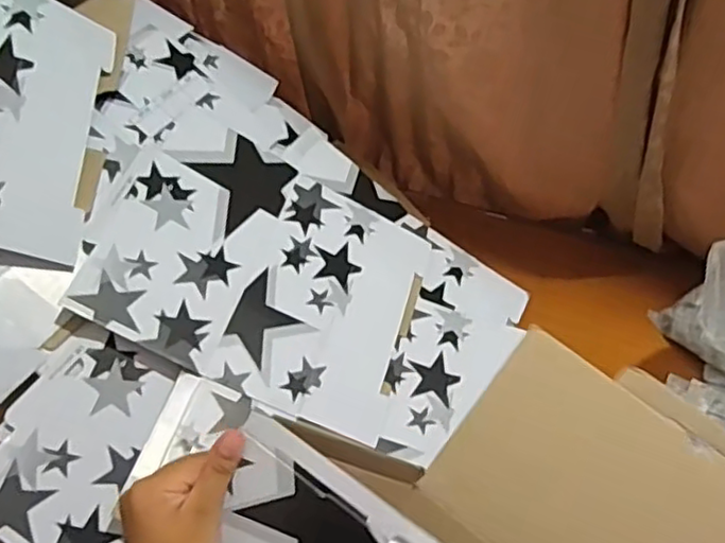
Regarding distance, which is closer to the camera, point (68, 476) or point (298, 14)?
point (68, 476)

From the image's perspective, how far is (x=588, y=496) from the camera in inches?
18.80

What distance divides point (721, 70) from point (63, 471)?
27.30 inches

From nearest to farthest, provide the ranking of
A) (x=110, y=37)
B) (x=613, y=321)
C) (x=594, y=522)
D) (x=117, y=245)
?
1. (x=594, y=522)
2. (x=117, y=245)
3. (x=110, y=37)
4. (x=613, y=321)

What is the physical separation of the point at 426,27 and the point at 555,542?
0.523 meters

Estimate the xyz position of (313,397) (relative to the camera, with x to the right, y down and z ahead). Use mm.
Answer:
(-48, 125, 668)

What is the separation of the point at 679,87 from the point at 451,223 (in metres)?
0.418

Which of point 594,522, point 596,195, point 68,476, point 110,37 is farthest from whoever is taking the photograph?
point 596,195

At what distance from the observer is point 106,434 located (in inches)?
23.69

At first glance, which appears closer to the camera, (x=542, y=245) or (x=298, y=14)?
(x=298, y=14)

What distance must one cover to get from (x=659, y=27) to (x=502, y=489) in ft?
1.396

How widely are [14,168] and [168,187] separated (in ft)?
0.473

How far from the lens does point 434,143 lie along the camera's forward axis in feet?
2.971

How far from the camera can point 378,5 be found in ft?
2.471

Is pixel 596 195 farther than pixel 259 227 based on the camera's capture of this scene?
Yes

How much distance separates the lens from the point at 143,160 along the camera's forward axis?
2.297 ft

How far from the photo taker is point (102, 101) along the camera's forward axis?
0.700 m

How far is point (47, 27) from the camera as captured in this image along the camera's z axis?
2.177 feet

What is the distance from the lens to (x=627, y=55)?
2.142 feet

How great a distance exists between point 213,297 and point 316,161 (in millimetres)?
229

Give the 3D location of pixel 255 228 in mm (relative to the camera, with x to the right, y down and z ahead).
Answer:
(-116, -46, 727)

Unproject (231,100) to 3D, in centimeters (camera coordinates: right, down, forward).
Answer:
(-15.4, -20.2, 79.4)

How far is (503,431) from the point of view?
0.486 m
